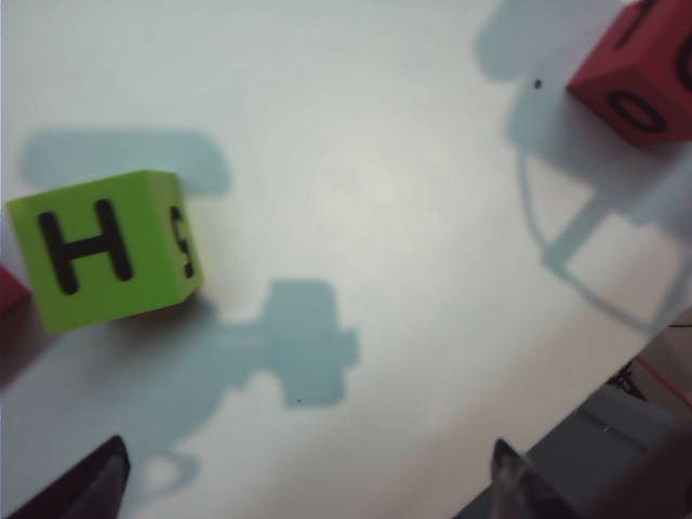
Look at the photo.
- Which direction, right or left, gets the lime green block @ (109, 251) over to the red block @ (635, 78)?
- Right.
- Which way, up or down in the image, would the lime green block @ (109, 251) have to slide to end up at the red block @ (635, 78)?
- Up.
